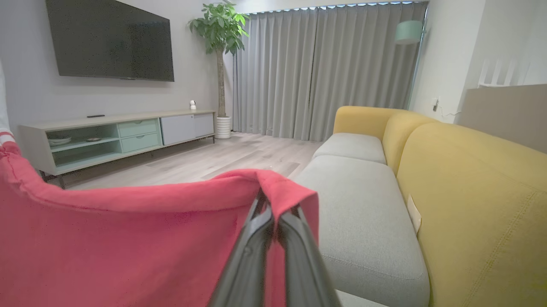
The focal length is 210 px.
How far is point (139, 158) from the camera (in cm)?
241.0
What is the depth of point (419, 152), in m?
1.036
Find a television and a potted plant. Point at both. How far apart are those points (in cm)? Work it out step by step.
Television: at (111, 43), depth ≈ 194.7 cm
Potted plant: at (220, 25), depth ≈ 286.8 cm
Difference in the image plane ≈ 113.3 cm
Depth difference = 286.8 - 194.7 = 92.1 cm
Distance = √(difference in the image plane² + depth difference²) = √(113.3² + 92.1²) = 146.0 cm
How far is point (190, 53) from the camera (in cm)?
300.3
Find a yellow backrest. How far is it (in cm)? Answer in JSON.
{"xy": [478, 191], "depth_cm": 49.6}
